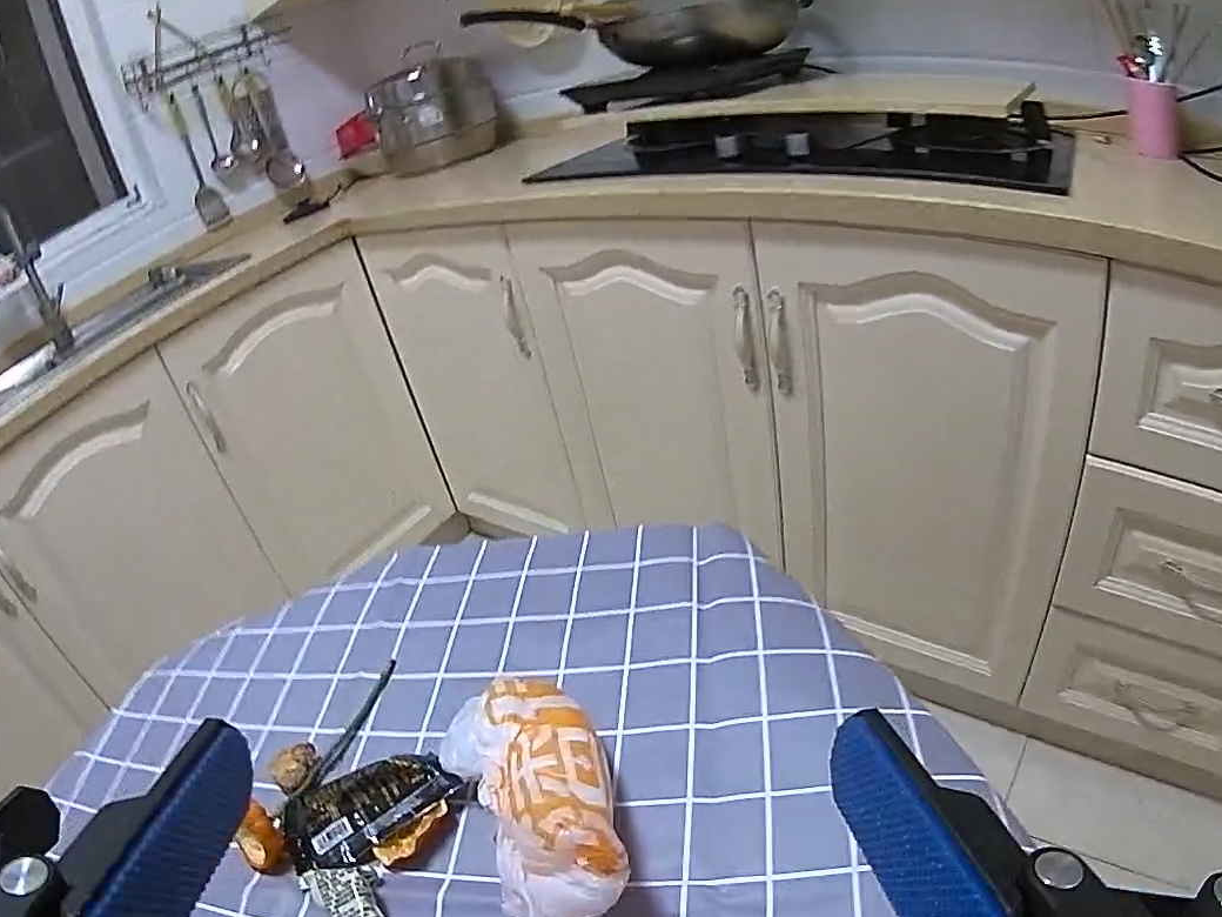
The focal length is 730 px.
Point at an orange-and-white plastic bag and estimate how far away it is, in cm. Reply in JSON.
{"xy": [534, 755], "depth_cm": 27.6}
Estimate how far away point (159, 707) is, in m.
0.417
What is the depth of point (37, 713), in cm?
101.0
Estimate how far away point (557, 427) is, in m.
1.226
